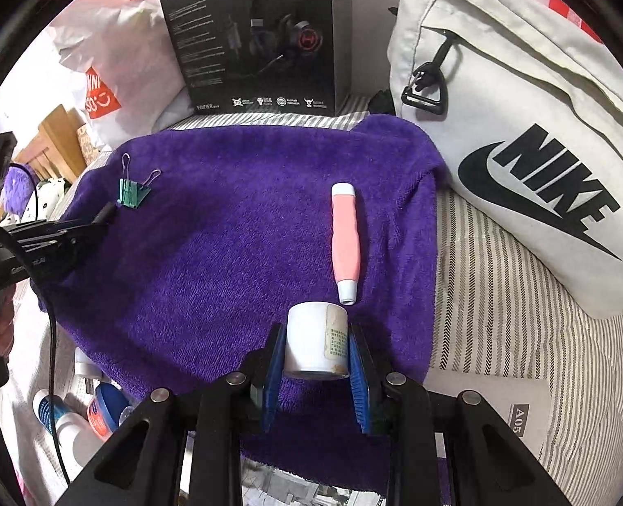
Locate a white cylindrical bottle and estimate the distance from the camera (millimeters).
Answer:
[315,336], 101 millimeters

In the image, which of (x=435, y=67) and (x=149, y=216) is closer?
(x=435, y=67)

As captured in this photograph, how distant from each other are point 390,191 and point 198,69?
0.954 feet

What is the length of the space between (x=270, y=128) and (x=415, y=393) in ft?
0.674

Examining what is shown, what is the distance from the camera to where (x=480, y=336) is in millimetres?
124

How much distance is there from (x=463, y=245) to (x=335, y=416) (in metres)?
0.143

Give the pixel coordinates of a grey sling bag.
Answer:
(516, 131)

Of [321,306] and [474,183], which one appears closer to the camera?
[321,306]

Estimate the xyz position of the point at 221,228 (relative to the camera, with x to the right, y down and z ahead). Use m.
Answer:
(-0.066, -0.018, 0.177)

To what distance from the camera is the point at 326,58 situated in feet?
0.672

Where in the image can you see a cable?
(53, 357)

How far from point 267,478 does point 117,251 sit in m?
0.211

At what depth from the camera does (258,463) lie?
98mm

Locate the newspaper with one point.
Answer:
(311, 500)

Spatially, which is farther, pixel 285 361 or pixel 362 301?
pixel 362 301

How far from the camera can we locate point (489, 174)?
0.138 metres

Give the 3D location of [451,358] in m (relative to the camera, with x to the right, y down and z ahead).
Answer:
(0.080, 0.060, 0.119)

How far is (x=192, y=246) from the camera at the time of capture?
171 mm

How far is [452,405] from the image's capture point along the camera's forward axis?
6.2cm

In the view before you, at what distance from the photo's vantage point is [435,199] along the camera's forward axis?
0.139 metres

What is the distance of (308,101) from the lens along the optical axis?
25.8 cm
